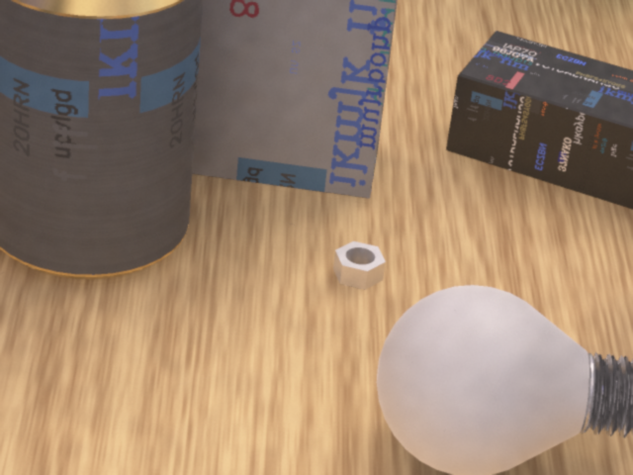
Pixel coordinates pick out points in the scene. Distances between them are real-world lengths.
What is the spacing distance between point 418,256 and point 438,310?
0.393ft

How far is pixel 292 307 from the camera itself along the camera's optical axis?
2.043 ft

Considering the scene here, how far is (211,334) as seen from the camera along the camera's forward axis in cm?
60.6

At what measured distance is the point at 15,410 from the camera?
0.565 metres

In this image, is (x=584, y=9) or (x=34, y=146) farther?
(x=584, y=9)

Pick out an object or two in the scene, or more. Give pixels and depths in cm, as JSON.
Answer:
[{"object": "bulb", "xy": [494, 383], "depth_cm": 52.2}]

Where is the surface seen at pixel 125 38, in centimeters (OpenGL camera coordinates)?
(-6.1, 6.4, -56.9)

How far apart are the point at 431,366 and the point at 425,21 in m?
0.313

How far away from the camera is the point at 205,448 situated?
0.559 metres

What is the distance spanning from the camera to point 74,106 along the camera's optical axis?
0.580 m

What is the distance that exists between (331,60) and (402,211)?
67 millimetres

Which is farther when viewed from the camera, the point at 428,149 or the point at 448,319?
the point at 428,149

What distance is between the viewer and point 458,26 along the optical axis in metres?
0.807

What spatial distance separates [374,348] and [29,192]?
0.422 ft

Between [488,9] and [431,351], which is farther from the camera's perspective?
[488,9]

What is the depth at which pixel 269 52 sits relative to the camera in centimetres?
65.2

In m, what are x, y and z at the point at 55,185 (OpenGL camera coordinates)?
(-0.087, 0.017, -0.598)

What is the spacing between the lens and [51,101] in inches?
22.85
